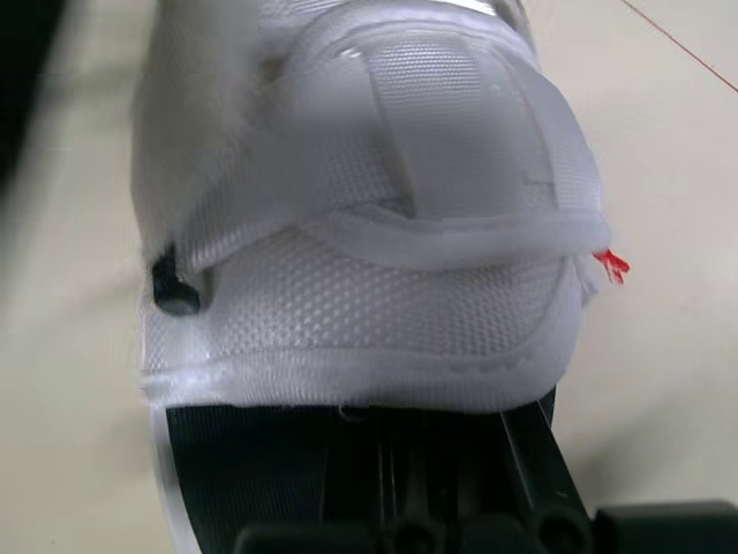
The z-distance from the camera to pixel 524,459 is 6 cm.
Taking depth into account, pixel 555,486 and pixel 356,290 are 4 cm apart.
The distance between the lens and pixel 653,263 is 16 cm.
By my estimate, pixel 239,312 is 7 cm from the camera.
The z-distance from the camera to pixel 329,344 is 6 cm.
In this image, the depth of pixel 555,486 is roughly 6 cm.
Going straight from pixel 653,263 to pixel 389,217 covers 13 cm.
The distance between the lens and pixel 356,290 is 7 cm.
